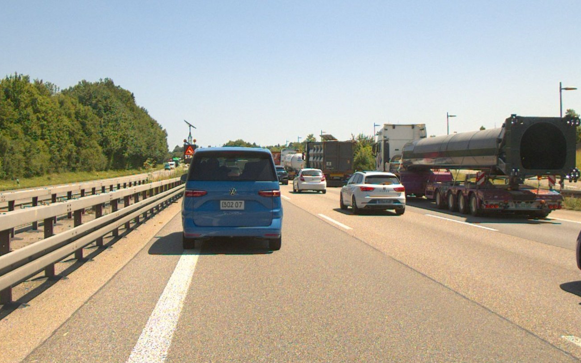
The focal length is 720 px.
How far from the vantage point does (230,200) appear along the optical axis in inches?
503

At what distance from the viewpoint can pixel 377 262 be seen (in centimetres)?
1189

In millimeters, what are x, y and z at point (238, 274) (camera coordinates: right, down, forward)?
(-752, 1270, 10374)

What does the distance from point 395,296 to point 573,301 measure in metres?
2.08

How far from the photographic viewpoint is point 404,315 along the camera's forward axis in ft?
25.1

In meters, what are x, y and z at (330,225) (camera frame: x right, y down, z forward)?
(1.04, 1.12, 19.23)

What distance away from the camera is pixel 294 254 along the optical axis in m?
12.9

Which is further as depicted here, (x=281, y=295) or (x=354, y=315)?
(x=281, y=295)

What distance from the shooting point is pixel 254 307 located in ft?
26.0

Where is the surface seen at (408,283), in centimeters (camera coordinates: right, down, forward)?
(157, 129, 973)

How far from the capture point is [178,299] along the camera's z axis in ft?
27.5

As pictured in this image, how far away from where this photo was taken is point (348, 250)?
13.8 meters

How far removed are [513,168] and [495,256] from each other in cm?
950

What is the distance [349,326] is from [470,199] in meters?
19.3

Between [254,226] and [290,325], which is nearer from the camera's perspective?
[290,325]

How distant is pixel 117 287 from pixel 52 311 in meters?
1.57

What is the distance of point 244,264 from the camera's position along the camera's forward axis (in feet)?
37.8

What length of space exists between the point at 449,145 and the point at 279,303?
22625 millimetres

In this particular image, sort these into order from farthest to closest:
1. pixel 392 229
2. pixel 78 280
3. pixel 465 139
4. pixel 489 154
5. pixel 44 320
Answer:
pixel 465 139, pixel 489 154, pixel 392 229, pixel 78 280, pixel 44 320

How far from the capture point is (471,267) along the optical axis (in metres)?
11.5

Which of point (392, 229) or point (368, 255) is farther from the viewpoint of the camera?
point (392, 229)

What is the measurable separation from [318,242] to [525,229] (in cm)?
675

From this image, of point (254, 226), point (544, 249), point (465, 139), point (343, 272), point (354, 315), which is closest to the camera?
point (354, 315)
